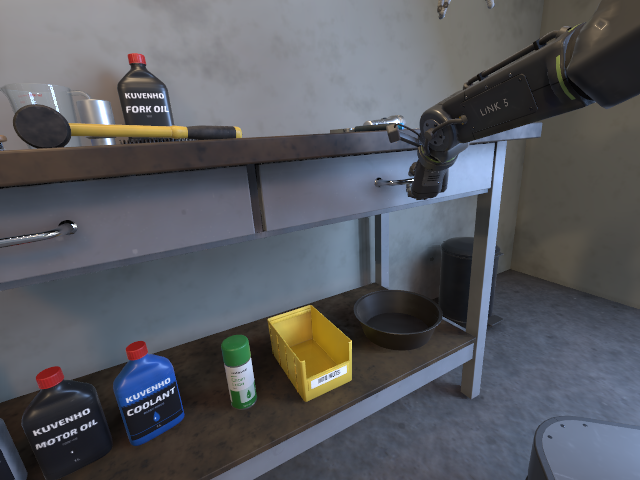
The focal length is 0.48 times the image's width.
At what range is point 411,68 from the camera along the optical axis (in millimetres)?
1317

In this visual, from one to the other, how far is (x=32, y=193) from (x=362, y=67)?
3.727ft

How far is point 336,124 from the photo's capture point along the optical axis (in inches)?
47.64

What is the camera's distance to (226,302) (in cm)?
116.2

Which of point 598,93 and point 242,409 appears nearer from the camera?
point 598,93

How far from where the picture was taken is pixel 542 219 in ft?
5.99

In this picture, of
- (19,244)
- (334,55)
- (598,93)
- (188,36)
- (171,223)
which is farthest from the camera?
(334,55)

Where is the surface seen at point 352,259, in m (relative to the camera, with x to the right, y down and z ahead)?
(0.144, 0.087, 1.402)

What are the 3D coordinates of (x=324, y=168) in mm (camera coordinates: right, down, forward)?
(8, -134, 593)

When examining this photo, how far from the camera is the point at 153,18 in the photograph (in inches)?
34.13

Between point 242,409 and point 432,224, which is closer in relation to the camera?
point 242,409

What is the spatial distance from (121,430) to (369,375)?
623 millimetres

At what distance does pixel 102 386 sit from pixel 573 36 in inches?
46.95

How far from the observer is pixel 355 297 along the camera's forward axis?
4.268 feet

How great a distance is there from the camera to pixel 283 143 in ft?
1.59

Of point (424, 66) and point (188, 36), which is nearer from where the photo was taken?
point (188, 36)

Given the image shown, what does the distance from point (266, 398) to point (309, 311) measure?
284 mm

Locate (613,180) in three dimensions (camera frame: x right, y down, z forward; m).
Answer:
(1.408, -0.286, 1.514)

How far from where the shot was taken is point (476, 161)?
79.7 centimetres

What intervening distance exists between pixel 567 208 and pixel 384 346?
4.731 ft

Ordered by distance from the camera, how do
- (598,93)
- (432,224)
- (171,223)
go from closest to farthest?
(598,93), (171,223), (432,224)

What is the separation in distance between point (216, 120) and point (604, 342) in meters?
1.74

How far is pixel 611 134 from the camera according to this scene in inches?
58.57
